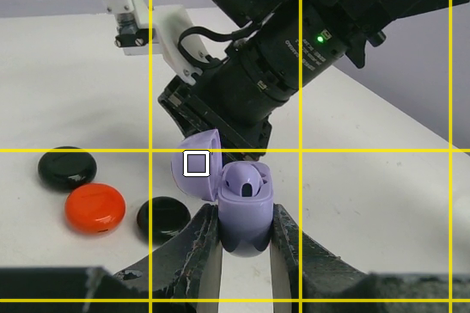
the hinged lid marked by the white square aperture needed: 2.0 cm
